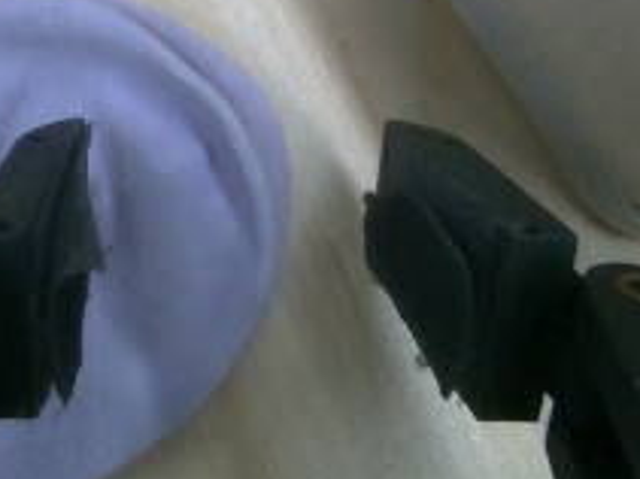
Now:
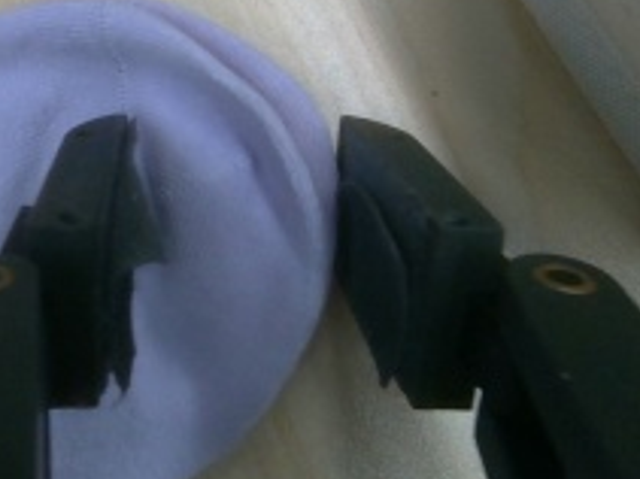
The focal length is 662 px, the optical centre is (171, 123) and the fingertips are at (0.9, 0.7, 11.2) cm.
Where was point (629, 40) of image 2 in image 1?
out of view
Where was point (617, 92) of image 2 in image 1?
[503, 36]
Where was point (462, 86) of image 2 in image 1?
[370, 37]
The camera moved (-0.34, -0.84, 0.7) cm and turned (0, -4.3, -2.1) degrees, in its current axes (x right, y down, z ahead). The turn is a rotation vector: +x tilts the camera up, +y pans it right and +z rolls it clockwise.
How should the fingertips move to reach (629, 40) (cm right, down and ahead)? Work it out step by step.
Same point in image 1: out of view, so can't triangulate
Depth by eye ≈ 10.1 cm
Right of the camera = (x − centre x) × depth / focal length = (629 − 171) × 10.1 / 662 = 7.0 cm
Down from the camera = (y − centre y) × depth / focal length = (40 − 123) × 10.1 / 662 = -1.3 cm
From the fingertips = (right, down, depth) − fingertips = (7.0, -1.3, 10.1) − (0.9, 0.7, 11.2) = (6.1, -2.0, -1.1) cm
Between the fingers? no
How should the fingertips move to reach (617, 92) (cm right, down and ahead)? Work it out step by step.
Same point in image 1: (503, 36)
Lens distortion: small
With the camera's turn undone = (503, 36) rotated by (0, 4.3, 2.1) degrees = (571, 46)
Shift in x = 571 − 617 = -46 px
Pixels from centre = 571 − 171 = 400 px
Depth = (focal length × move right − pixels from centre × move ahead) / shift = (662 × (-0.34) − 400 × 0.7) / (-46) = (-225.08 − 280) / (-46) = -505.08 / (-46) = 11.0 cm
Right of the camera = (x − centre x) × depth / focal length = (617 − 171) × 11.0 / 662 = 7.4 cm
Down from the camera = (y − centre y) × depth / focal length = (92 − 123) × 11.0 / 662 = -0.5 cm
From the fingertips = (right, down, depth) − fingertips = (7.4, -0.5, 11.0) − (0.9, 0.7, 11.2) = (6.5, -1.2, -0.2) cm
Between the fingers? no
